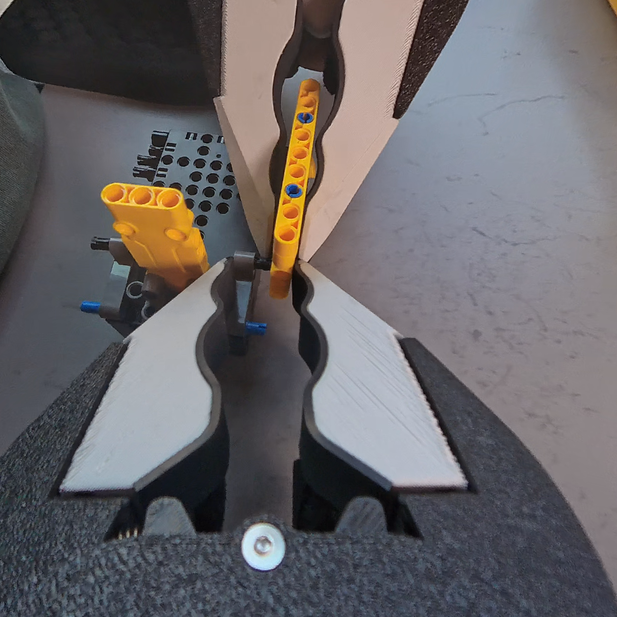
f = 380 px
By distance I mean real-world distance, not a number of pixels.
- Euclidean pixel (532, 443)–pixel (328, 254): 11.7 cm
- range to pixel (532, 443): 16.4 cm
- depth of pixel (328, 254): 19.2 cm
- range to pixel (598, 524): 15.4 cm
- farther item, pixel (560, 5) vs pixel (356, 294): pixel (560, 5)
